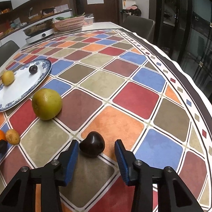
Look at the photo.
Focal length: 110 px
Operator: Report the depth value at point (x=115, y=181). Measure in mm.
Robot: Around 102 millimetres
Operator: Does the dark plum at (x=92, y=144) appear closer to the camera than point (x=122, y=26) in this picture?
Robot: Yes
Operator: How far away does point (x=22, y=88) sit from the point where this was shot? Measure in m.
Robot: Around 0.212 metres
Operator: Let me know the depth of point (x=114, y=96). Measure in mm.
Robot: Around 185 millimetres
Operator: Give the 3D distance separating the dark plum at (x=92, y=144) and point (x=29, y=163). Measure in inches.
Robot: Around 4.0 inches
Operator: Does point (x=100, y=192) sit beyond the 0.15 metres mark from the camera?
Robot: No
